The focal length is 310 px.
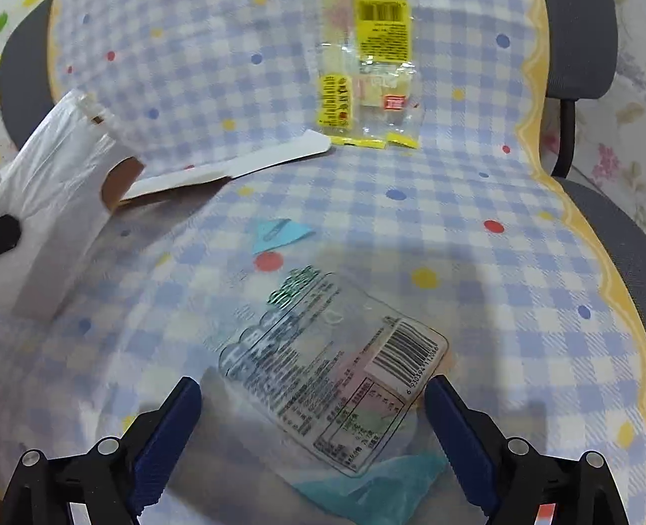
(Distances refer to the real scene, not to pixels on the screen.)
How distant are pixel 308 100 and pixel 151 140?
193mm

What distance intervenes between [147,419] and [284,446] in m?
0.051

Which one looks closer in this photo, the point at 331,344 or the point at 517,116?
the point at 331,344

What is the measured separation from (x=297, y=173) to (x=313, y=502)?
0.218 meters

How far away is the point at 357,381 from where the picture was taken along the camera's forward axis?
0.382ft

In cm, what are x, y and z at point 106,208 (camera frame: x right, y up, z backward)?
(-11.7, 3.3, -13.7)

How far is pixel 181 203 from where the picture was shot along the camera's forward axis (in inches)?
9.07

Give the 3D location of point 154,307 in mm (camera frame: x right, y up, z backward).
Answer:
(-87, -21, -141)

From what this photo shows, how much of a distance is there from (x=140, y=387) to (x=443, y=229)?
18.7 centimetres

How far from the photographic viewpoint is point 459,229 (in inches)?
7.23

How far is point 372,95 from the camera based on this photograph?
10.30 inches

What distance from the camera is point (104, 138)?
0.119m

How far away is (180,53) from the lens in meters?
0.241

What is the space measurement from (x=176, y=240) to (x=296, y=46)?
0.709ft

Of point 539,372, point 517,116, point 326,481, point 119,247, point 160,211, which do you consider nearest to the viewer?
point 326,481

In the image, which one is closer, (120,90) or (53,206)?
(53,206)

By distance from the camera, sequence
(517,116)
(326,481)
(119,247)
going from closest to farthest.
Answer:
(326,481), (119,247), (517,116)

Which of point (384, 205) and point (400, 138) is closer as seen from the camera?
point (384, 205)

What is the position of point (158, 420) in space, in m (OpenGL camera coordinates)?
(-0.050, -0.047, -0.075)

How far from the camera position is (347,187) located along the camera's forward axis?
22.0 cm

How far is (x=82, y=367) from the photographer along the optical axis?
115 mm

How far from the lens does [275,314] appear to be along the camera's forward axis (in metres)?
0.141

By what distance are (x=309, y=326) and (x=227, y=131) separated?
10.56 inches
